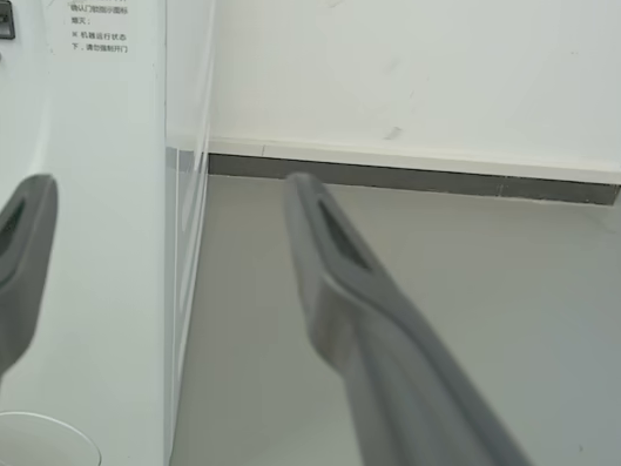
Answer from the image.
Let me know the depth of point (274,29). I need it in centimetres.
Close to 87.9 cm.

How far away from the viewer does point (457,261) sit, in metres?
The camera is 0.943 m from point (457,261).

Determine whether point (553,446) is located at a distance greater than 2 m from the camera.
Nope

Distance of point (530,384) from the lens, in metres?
0.786 m.

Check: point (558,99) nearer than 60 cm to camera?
Nope

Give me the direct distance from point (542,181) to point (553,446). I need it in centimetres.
Best guess: 48.2 cm.

